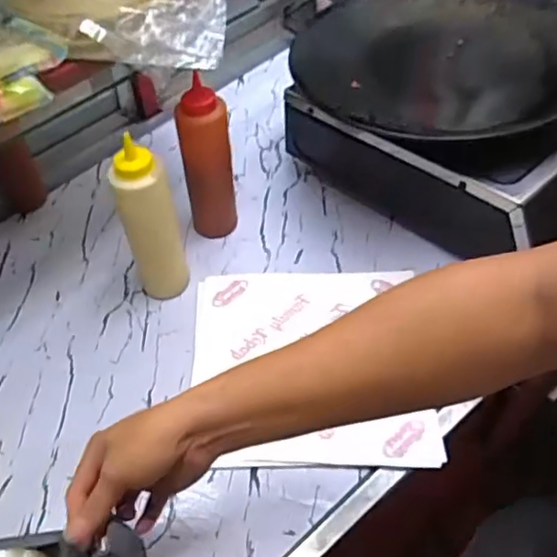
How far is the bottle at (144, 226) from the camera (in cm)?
66.4
